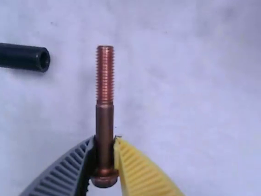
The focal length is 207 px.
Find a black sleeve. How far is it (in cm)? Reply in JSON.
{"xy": [21, 57], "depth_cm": 14.8}
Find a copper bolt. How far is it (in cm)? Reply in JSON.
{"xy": [104, 92], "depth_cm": 11.4}
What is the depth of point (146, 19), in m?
0.142
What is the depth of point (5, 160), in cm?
19.4
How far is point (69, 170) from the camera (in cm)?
9.8
